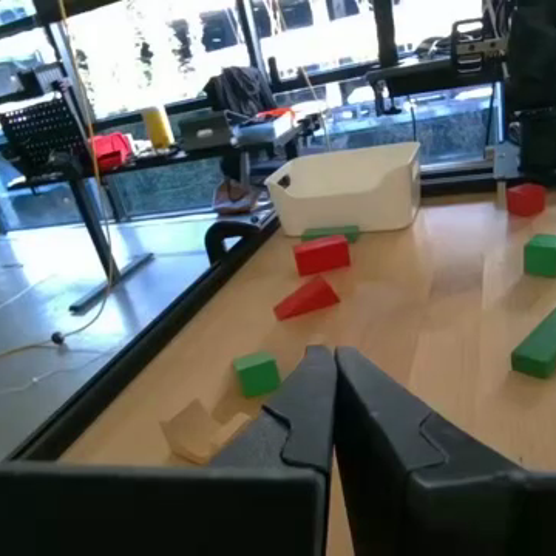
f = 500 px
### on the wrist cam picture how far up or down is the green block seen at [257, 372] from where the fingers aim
14.4 centimeters down.

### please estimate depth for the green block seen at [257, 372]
Roughly 39.1 centimeters.

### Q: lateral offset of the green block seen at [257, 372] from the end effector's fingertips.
3.5 centimeters left.

